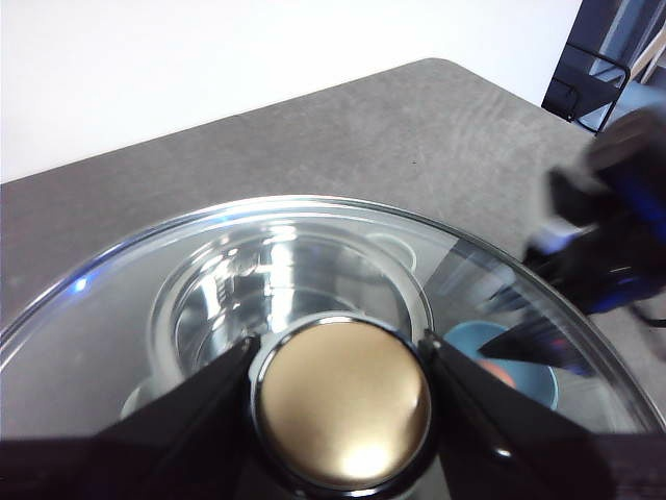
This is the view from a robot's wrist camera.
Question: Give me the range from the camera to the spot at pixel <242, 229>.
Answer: about 19.1 centimeters

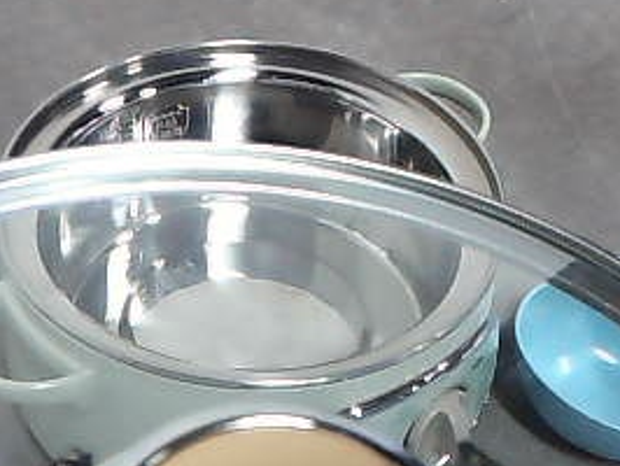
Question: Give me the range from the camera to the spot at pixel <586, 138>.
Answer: about 75.6 centimeters

